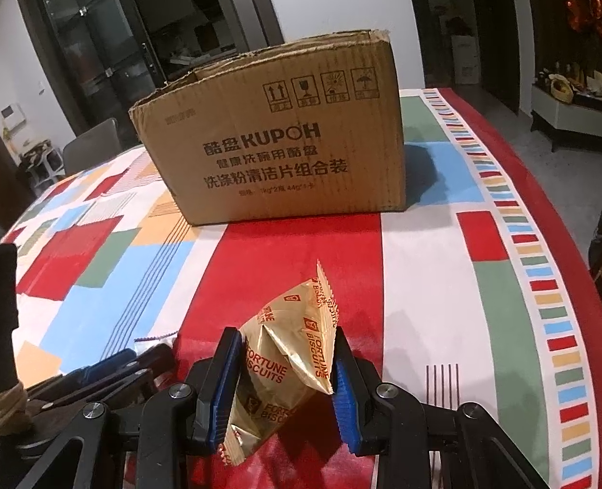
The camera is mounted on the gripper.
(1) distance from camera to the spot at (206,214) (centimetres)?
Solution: 30.5 cm.
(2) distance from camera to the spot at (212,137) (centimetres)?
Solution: 23.4 cm.
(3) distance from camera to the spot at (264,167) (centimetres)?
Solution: 25.0 cm.
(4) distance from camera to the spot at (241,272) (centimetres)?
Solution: 25.3 cm.
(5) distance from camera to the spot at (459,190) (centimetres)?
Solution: 26.6 cm.
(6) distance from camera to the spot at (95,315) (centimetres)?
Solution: 25.6 cm.
